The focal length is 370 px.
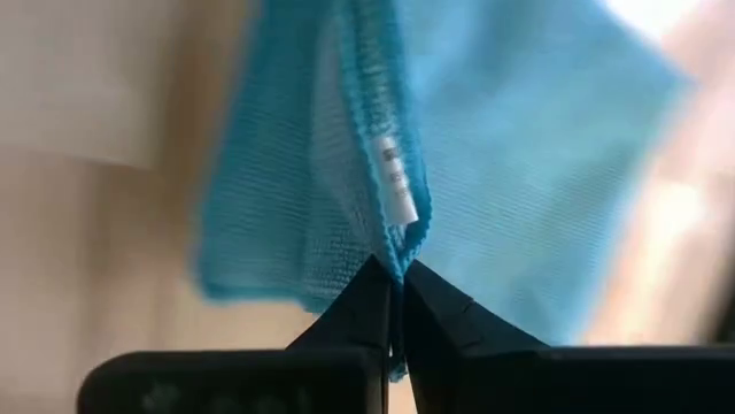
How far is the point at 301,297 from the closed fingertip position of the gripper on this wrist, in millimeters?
45

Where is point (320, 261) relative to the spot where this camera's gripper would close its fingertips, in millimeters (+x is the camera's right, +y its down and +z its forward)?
(-26, 0, 18)

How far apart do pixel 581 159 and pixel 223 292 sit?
0.175m

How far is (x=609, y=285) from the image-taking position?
22.9cm

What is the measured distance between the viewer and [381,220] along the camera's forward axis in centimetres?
9.2

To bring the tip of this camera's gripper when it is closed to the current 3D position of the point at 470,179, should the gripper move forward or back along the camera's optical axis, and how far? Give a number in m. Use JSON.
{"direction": "forward", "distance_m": 0.049}

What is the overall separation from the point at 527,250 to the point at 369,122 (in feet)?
0.424

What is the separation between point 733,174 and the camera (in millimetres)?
261

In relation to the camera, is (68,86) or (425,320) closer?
(425,320)

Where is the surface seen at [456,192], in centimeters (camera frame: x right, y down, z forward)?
(3.8, -0.6, 15.7)

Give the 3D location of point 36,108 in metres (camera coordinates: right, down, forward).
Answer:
(-0.085, -0.025, 0.096)

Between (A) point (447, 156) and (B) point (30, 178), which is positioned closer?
(B) point (30, 178)

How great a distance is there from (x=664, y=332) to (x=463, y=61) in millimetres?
274

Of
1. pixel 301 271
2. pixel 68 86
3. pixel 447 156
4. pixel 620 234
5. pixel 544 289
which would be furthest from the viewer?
pixel 620 234

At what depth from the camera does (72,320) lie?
111 mm

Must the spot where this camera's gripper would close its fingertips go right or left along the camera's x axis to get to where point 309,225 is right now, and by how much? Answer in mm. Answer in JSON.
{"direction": "left", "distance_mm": 30}

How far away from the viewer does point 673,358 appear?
34 millimetres

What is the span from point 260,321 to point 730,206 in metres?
0.337

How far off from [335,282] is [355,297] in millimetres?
54

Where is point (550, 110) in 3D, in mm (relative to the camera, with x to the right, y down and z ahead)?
(84, -44, 169)

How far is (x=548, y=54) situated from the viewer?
15.9cm

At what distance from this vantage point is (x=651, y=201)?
0.226 m

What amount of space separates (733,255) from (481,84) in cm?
29.7

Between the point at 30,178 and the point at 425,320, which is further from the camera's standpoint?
the point at 30,178

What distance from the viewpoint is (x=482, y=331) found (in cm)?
6.3

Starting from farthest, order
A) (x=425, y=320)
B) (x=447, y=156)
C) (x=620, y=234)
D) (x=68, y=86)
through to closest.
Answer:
(x=620, y=234) → (x=447, y=156) → (x=68, y=86) → (x=425, y=320)

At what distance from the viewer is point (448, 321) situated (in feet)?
0.219
